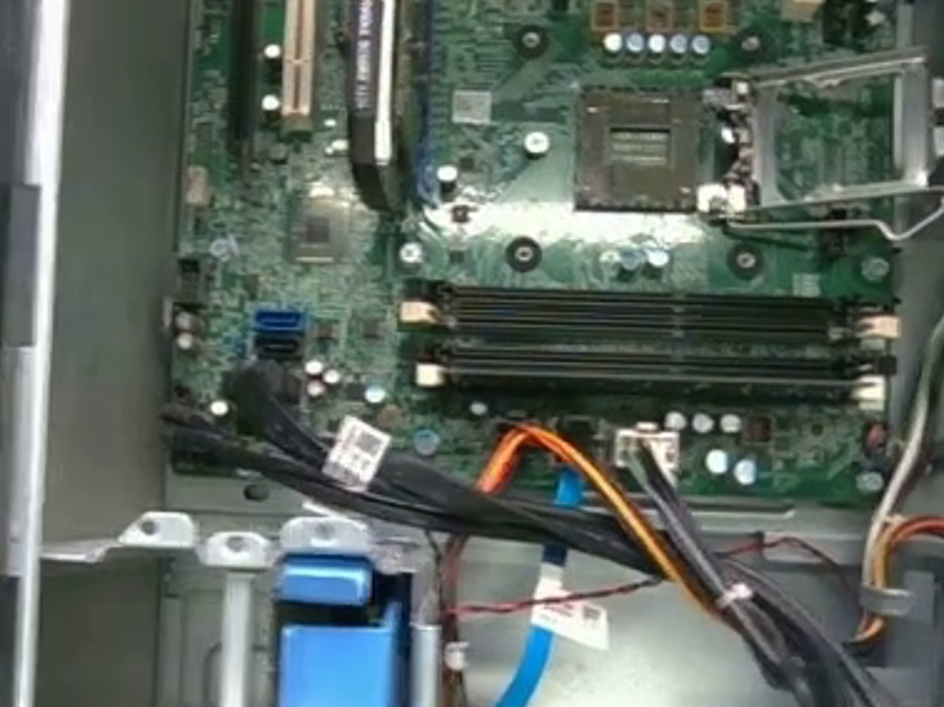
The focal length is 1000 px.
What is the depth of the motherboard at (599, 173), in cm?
33.1
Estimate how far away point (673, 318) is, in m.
0.33
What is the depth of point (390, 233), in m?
0.34
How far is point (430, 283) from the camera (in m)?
0.33
